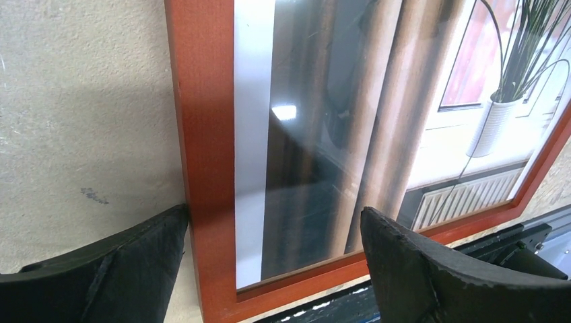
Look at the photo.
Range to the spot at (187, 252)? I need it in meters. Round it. About 0.16m.
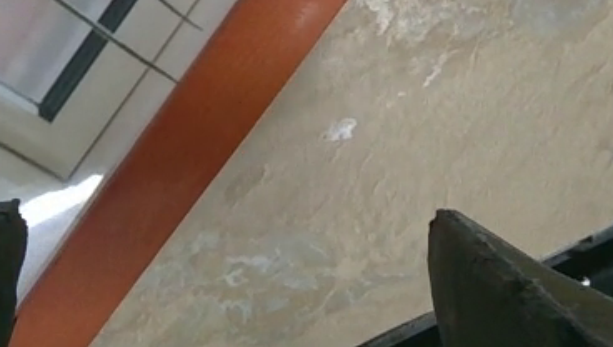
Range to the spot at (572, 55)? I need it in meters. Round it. About 0.21m.
